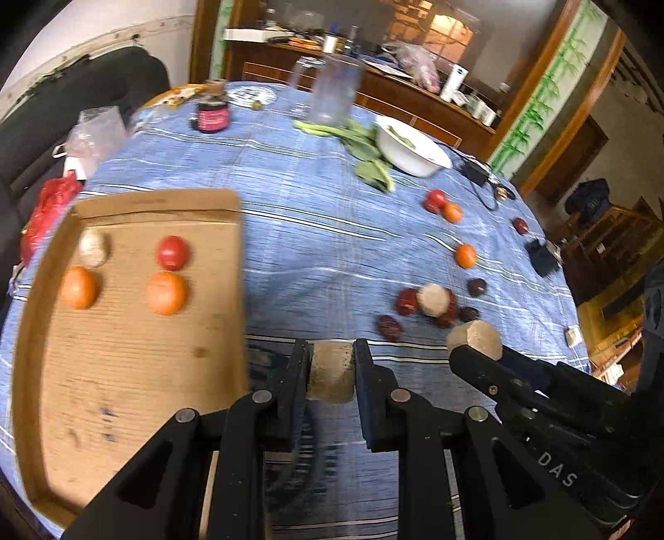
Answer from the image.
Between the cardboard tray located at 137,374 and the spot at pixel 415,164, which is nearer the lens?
the cardboard tray located at 137,374
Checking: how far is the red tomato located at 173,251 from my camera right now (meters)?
0.181 meters
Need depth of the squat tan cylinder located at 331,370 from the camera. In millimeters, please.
108 millimeters
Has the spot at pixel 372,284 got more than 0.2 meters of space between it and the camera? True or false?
true
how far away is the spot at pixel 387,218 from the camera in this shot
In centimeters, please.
31.3 centimeters
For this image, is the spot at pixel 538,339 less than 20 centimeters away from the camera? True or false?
false
